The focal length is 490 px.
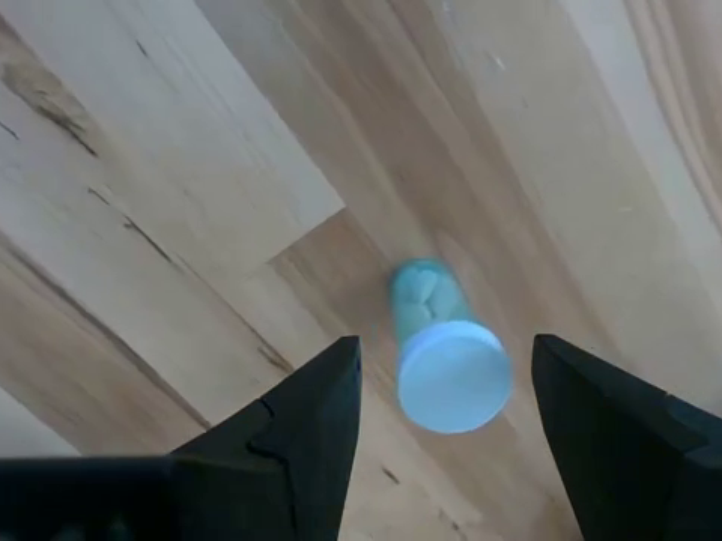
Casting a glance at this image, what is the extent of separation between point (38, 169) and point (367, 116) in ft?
0.321

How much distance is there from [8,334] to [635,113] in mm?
213

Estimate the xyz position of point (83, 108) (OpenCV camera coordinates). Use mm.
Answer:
(-79, -46, 146)

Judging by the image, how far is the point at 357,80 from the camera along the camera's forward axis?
14.3 cm

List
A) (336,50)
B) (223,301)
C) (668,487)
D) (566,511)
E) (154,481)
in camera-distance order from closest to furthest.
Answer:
(154,481) → (668,487) → (336,50) → (223,301) → (566,511)

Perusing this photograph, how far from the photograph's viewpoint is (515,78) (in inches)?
5.61

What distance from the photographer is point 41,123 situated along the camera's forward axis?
147mm

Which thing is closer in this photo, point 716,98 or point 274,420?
point 274,420

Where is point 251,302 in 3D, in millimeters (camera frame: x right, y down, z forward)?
(-35, 11, 165)

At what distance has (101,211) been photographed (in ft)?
0.509

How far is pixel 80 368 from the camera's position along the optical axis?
0.172m

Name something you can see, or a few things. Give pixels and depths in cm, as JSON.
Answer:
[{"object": "pale green medicine bottle", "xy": [441, 349], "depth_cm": 8.7}]

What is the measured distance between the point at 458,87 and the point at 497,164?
26mm

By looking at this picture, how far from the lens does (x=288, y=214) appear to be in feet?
0.510

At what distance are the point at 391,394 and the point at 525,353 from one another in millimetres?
51

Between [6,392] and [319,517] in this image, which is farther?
[6,392]

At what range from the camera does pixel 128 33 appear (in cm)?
14.0

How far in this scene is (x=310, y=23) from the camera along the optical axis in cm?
13.8
